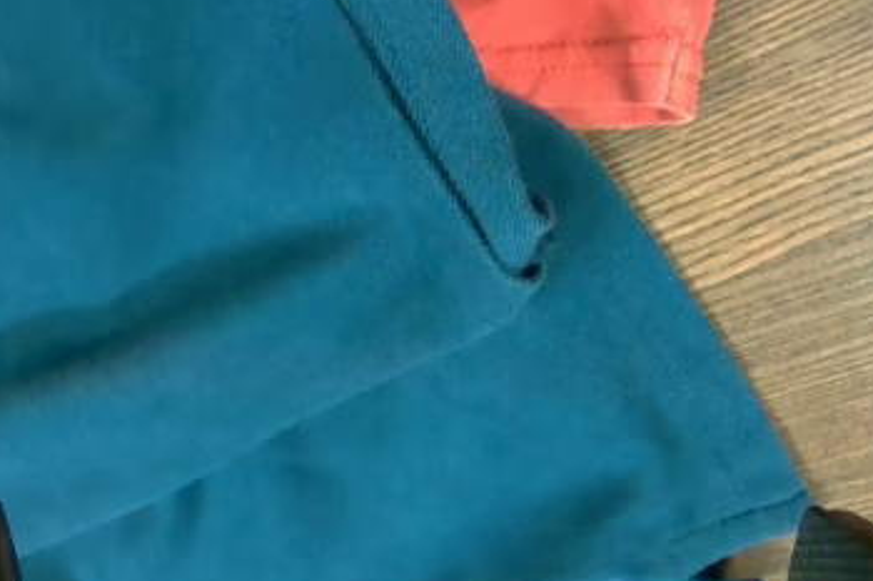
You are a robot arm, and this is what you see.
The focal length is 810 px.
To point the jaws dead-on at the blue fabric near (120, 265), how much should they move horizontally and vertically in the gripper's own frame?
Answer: left: 8.6 cm and down: 2.9 cm
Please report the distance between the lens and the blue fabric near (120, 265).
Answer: approx. 23.0 cm
